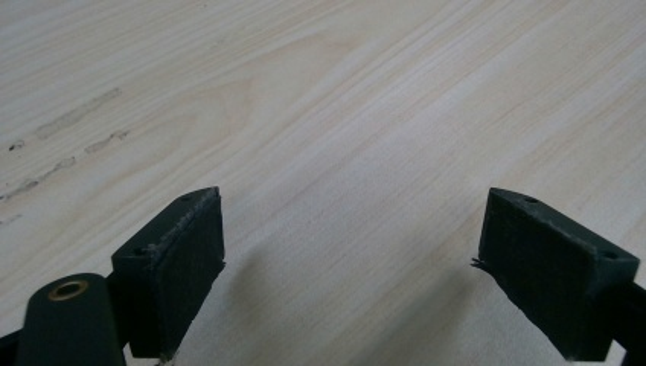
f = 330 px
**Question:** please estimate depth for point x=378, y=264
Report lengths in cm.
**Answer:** 11.3cm

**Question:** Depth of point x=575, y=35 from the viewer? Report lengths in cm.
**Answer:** 16.2cm

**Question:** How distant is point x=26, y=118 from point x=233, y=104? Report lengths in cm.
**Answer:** 9.6cm

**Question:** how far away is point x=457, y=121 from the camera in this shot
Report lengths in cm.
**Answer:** 14.0cm

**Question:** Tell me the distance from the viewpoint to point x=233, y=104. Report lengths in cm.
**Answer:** 14.9cm

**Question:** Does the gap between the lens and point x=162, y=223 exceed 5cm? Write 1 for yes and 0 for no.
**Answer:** 1

